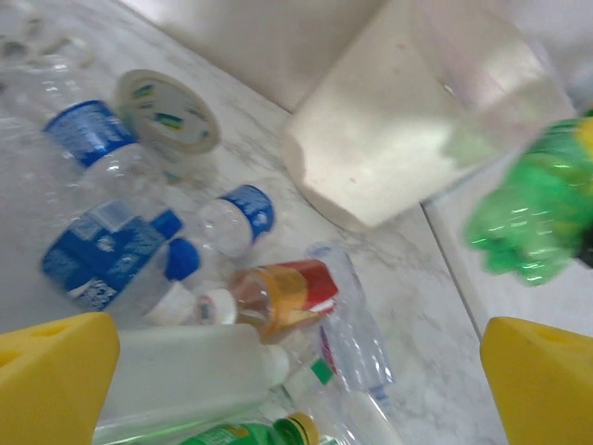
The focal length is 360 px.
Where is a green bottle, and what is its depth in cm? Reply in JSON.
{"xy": [528, 226], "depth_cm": 22.2}
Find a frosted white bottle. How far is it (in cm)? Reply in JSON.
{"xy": [180, 375], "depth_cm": 20.1}
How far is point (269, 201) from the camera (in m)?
0.345
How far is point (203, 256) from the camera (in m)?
0.290
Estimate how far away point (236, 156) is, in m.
0.455
